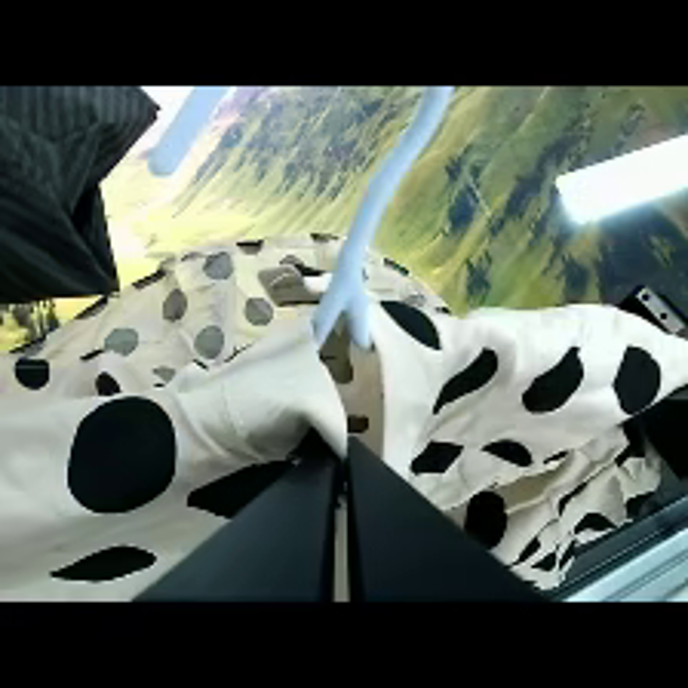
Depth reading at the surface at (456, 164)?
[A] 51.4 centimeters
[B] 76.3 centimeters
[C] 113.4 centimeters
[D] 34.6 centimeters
[B] 76.3 centimeters
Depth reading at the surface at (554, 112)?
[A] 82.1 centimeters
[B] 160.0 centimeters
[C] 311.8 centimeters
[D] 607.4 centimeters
[A] 82.1 centimeters
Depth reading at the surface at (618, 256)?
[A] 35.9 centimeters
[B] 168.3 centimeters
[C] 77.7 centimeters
[C] 77.7 centimeters
